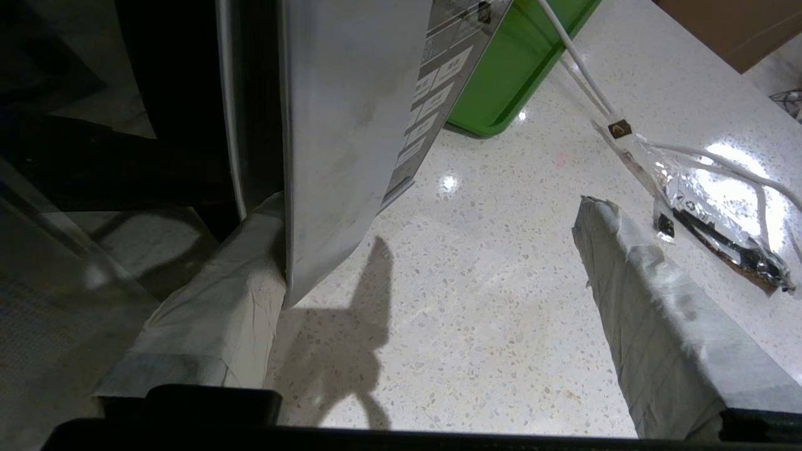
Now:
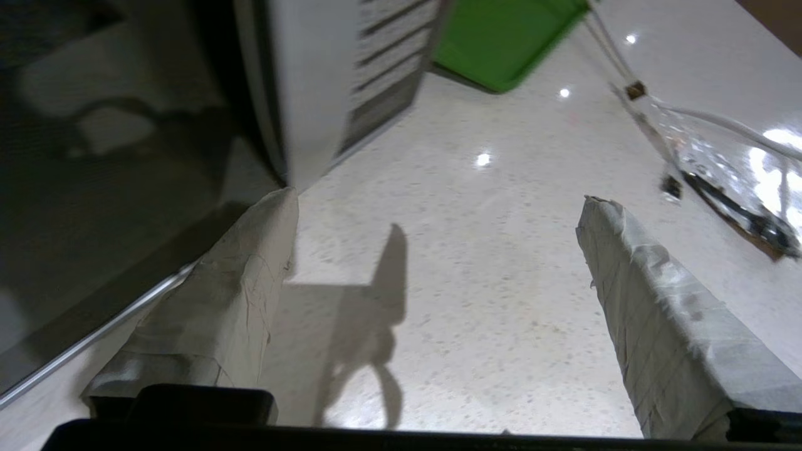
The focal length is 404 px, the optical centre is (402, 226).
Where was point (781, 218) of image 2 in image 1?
[769, 250]
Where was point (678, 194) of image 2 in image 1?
[671, 232]
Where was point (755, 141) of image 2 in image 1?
[737, 173]
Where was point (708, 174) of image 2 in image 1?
[697, 210]
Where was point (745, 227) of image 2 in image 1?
[738, 261]
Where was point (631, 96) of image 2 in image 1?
[615, 134]
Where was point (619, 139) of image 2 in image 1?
[609, 179]
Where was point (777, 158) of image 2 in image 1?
[755, 189]
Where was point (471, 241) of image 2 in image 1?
[471, 302]
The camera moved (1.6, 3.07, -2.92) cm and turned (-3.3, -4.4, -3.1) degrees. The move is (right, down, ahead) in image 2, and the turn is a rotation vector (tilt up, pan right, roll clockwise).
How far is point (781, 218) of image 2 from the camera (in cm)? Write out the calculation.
In image 1: (769, 250)
Lens distortion: small
Without the rotation = (769, 250) rotated by (3.3, 4.4, 3.1) degrees = (827, 250)
Parallax in x = 827 - 781 = 46 px
Pixels from centre = 827 - 402 = 425 px
Depth = (focal length * move right - pixels from centre * move ahead) / parallax = (404 * 1.6 - 425 * (-2.92)) / 46 = (646.4 - (-1241)) / 46 = 1887.4 / 46 = 41.0 cm
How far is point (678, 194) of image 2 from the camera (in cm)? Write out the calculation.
In image 1: (671, 232)
Lens distortion: small
Without the rotation = (671, 232) rotated by (3.3, 4.4, 3.1) degrees = (718, 225)
Parallax in x = 718 - 678 = 40 px
Pixels from centre = 718 - 402 = 316 px
Depth = (focal length * move right - pixels from centre * move ahead) / parallax = (404 * 1.6 - 316 * (-2.92)) / 40 = (646.4 - (-922.72)) / 40 = 1569.12 / 40 = 39.2 cm
